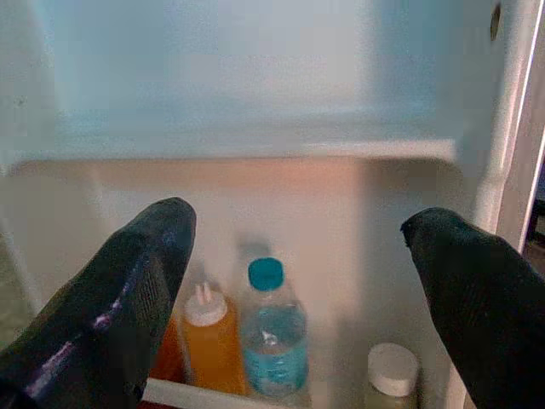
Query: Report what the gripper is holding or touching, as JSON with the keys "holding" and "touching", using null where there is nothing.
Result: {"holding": null, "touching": null}
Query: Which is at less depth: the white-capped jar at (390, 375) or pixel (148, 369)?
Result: Pixel (148, 369) is in front.
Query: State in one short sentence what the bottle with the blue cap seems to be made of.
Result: It seems to be made of clear plastic.
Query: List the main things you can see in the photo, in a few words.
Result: Fridge door shelf, bottles, white-capped container, black gripper fingers
